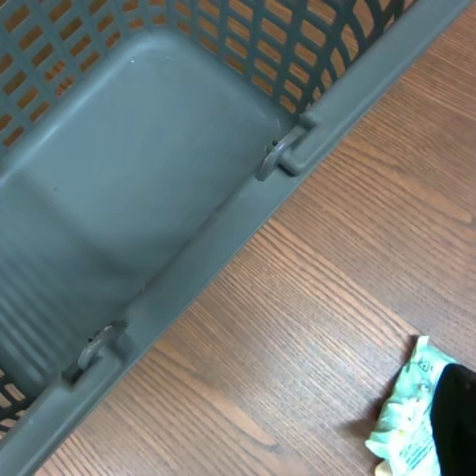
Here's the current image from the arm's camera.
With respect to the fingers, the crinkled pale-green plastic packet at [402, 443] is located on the right.
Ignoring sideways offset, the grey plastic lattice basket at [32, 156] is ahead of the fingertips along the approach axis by 0.371 metres.
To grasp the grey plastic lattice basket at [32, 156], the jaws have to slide left.
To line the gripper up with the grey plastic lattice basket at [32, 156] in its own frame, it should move 0.155 metres left and 0.048 metres down.
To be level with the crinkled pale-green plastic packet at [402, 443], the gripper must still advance 0.167 metres.
